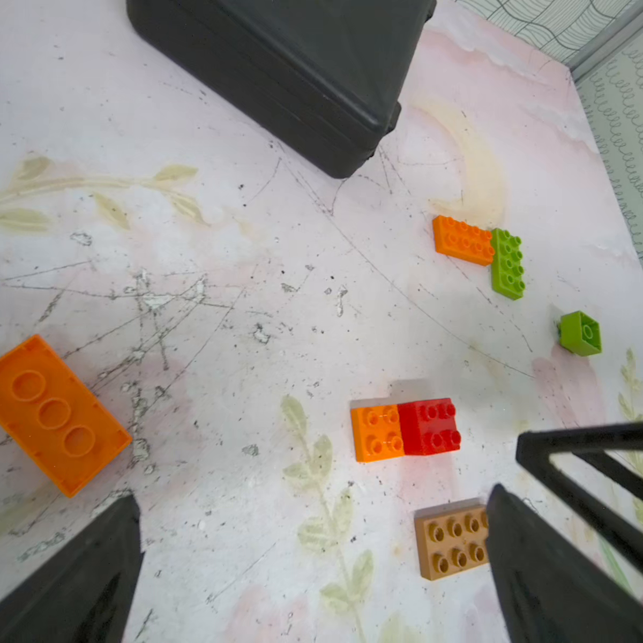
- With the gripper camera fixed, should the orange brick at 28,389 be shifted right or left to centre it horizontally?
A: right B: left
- A
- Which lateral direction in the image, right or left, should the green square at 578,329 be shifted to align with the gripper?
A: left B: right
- A
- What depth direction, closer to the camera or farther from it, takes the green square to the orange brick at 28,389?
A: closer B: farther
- A
